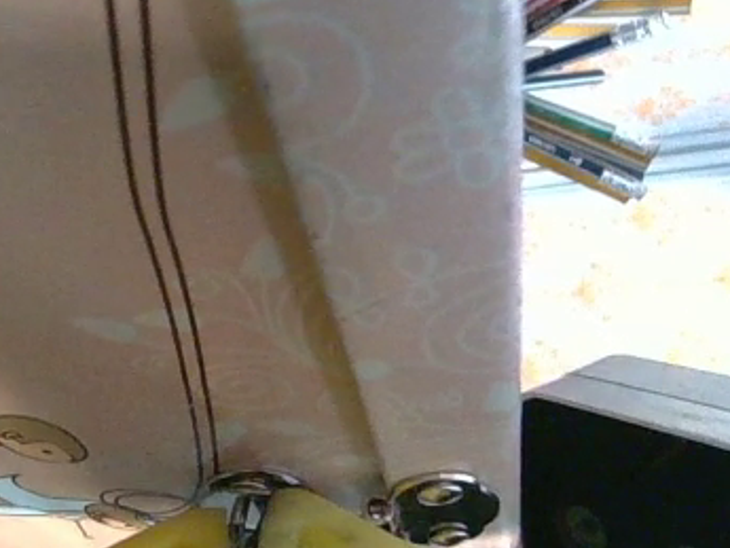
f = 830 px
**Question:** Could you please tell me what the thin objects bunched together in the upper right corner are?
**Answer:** Pencils

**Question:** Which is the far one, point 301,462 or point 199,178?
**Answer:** Point 301,462

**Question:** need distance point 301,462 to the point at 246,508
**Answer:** About 8 mm

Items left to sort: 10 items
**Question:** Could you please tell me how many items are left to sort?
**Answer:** There are 10 items left to sort.

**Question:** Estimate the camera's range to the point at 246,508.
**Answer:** About 91 mm

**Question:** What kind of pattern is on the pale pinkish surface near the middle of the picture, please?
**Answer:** It has a faint, light-coloured pattern of flowers, leaves and swirls.

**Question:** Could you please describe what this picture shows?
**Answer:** A pale pinkish surface with printed designs fills most of the view, with a bunch of pencils at the upper right, a black and grey object at the lower right, and yellow and shiny metal parts along the bottom edge.

